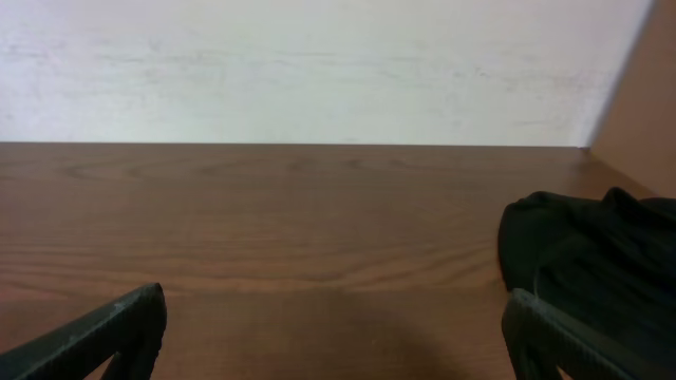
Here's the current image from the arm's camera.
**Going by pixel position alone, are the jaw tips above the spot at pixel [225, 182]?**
No.

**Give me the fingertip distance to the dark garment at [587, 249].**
About 34 centimetres.

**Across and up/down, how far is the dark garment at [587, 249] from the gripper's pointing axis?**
24 centimetres to the right, then 12 centimetres down.

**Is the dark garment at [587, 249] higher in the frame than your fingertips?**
Yes.

